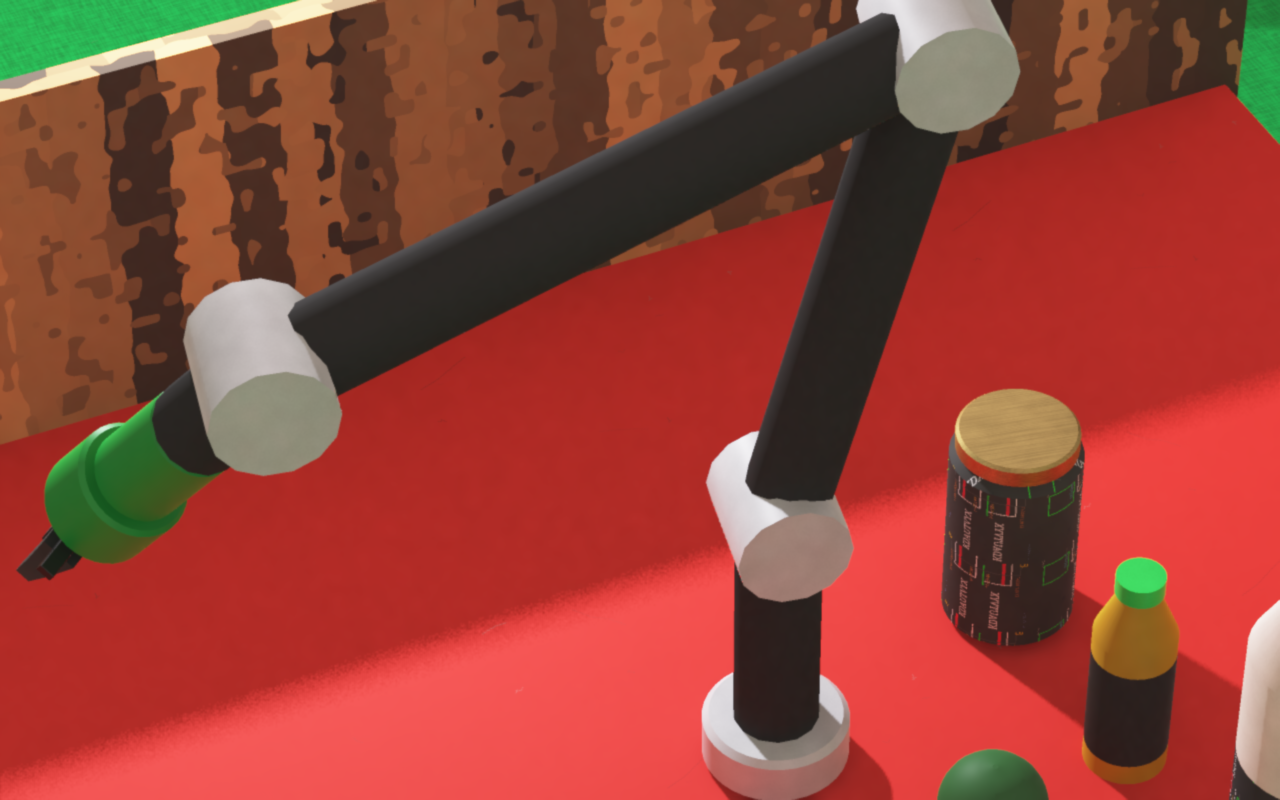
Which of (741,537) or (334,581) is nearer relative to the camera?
(741,537)

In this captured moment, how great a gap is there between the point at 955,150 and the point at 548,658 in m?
0.566

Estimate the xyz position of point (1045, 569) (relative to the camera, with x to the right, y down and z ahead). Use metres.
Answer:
(0.249, 0.104, 2.639)

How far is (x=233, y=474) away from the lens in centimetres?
281.0

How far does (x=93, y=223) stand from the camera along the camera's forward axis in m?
2.750

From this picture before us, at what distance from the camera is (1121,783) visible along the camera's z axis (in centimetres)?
259.7

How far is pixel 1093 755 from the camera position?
2595 mm

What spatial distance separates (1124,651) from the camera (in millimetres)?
2526

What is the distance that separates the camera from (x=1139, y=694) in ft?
8.350

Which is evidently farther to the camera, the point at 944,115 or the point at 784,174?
the point at 784,174

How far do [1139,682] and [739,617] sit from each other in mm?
240

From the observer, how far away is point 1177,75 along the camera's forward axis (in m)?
3.085

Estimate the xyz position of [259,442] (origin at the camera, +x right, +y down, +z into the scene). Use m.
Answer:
(-0.191, 0.021, 2.157)

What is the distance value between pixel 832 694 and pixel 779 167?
47.4 cm

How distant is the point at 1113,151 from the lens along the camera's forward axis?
3.054m

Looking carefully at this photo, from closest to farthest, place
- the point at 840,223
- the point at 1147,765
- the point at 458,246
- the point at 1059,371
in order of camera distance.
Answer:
the point at 458,246
the point at 840,223
the point at 1147,765
the point at 1059,371

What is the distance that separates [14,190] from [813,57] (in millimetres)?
670

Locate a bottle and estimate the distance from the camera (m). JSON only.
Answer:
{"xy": [1131, 677], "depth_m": 2.536}
